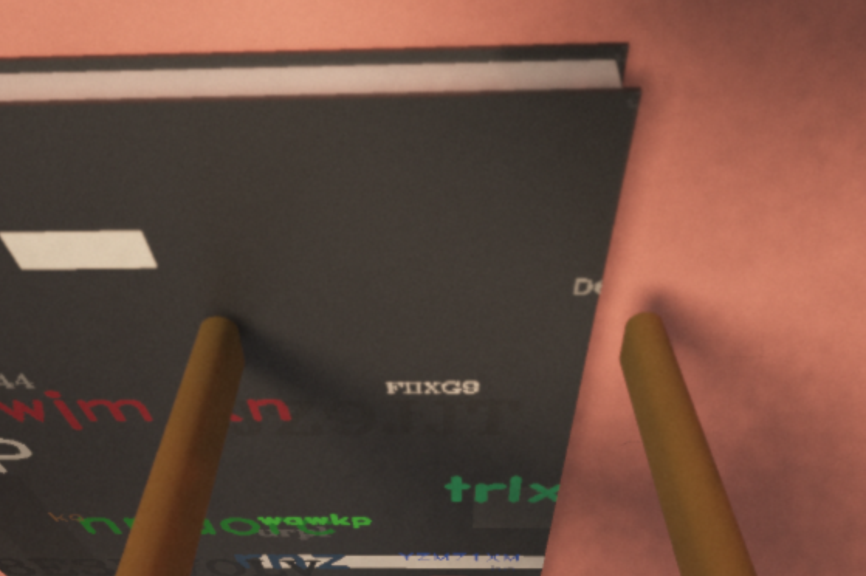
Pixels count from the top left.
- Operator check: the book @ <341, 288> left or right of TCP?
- left
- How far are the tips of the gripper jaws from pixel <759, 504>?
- 118mm
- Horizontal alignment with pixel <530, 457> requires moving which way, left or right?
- right
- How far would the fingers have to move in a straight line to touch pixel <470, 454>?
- 42mm
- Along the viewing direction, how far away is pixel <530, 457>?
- 158mm
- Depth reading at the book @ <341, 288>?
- 118mm
